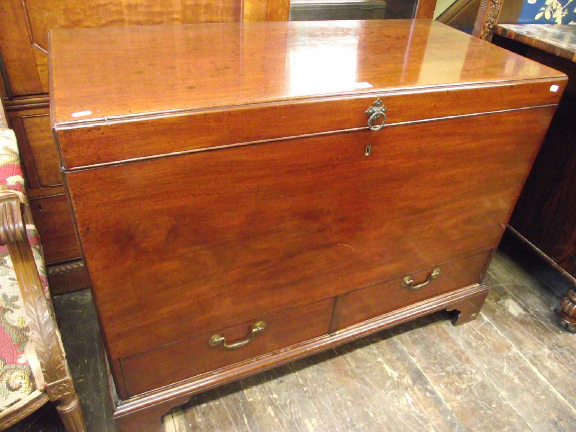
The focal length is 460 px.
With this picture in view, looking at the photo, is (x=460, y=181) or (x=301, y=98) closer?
(x=301, y=98)

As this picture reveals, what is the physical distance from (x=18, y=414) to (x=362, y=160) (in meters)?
0.73

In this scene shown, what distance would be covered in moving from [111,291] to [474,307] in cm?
103

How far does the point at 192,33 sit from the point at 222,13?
0.20m

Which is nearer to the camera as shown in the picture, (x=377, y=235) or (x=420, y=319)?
(x=377, y=235)

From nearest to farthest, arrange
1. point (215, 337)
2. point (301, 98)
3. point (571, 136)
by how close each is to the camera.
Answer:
point (301, 98), point (215, 337), point (571, 136)

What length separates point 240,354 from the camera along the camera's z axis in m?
1.04

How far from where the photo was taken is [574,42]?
3.96 feet

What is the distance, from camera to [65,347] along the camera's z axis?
1.22 meters

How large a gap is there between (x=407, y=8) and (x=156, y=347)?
1.23 m

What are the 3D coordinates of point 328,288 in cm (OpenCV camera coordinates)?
(9, 16, 103)

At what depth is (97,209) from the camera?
697mm

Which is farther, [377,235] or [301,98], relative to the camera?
[377,235]

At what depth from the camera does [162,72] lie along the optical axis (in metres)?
0.80

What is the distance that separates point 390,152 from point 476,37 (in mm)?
552

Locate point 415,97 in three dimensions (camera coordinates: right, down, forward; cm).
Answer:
(23, -22, 83)

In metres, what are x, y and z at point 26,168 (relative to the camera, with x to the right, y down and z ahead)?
(-0.65, -0.12, 1.14)

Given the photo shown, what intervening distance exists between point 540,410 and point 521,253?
0.65 meters

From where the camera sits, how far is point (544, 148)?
1352 mm

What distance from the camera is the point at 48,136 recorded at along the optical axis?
1.13 m

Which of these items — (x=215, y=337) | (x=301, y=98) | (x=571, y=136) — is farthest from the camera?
(x=571, y=136)

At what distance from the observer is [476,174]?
101 cm

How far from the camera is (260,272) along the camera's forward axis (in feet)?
2.98
